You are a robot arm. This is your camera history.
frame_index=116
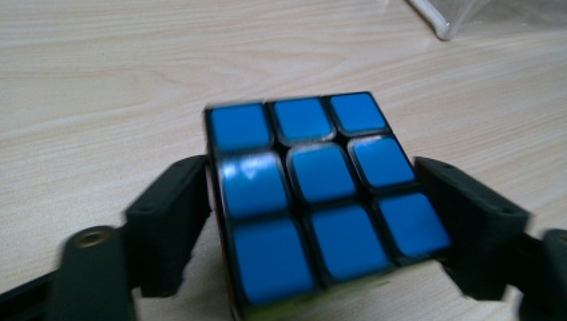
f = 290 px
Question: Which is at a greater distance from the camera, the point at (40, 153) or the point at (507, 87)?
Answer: point at (507, 87)

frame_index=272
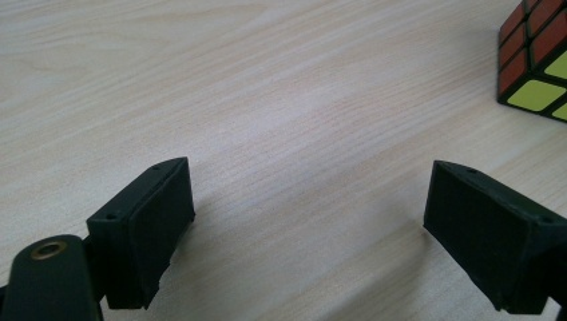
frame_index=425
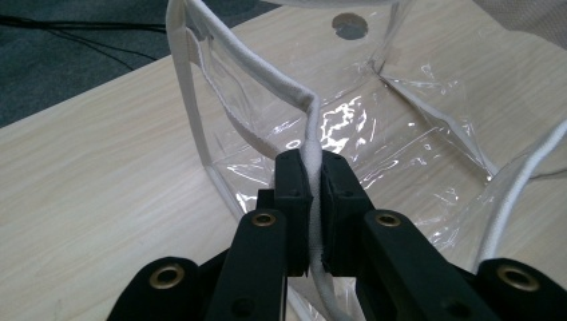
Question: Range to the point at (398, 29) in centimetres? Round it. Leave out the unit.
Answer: 40

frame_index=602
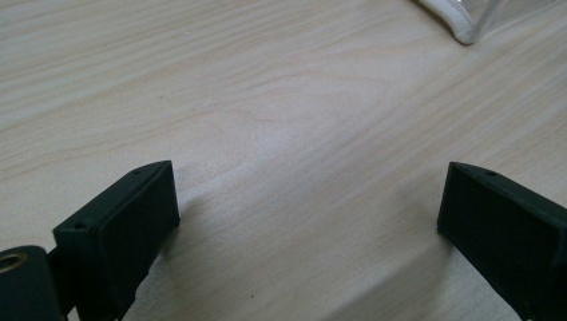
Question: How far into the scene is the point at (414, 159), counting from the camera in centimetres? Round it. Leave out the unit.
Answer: 11

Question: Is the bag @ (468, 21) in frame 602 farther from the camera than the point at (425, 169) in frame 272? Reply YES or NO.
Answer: YES

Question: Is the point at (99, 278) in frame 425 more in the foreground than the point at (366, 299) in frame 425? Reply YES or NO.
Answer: NO

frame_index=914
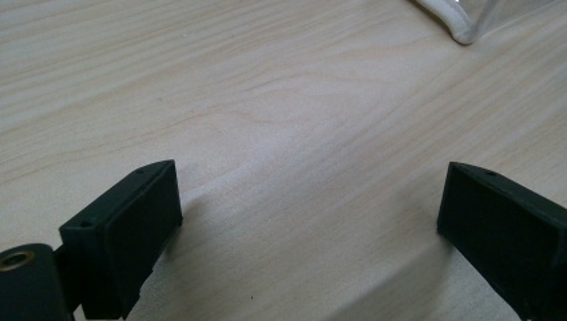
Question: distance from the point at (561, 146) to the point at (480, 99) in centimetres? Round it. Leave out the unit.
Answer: 3

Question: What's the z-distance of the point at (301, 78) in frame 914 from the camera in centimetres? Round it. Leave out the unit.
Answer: 13

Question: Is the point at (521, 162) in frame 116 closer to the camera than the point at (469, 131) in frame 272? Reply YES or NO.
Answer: NO

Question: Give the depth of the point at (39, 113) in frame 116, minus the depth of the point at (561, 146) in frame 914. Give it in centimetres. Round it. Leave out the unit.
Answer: 3

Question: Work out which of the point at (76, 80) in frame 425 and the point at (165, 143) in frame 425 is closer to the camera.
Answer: point at (165, 143) in frame 425

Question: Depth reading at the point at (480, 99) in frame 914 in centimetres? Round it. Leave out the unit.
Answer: 12

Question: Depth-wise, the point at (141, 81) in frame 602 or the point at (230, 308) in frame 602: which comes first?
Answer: point at (230, 308) in frame 602

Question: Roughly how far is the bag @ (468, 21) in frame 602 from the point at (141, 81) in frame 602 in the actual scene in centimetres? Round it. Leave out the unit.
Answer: 15

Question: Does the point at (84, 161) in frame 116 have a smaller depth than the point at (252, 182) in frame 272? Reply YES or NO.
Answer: NO

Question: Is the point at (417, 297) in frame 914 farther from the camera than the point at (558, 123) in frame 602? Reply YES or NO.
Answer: NO

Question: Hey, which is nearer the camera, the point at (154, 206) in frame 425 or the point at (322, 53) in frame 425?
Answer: point at (154, 206) in frame 425

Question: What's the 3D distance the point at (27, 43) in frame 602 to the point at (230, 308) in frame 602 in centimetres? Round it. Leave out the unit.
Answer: 15

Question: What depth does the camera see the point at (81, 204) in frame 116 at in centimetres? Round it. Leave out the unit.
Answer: 12

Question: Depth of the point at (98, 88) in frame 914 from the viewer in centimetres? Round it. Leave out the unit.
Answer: 12

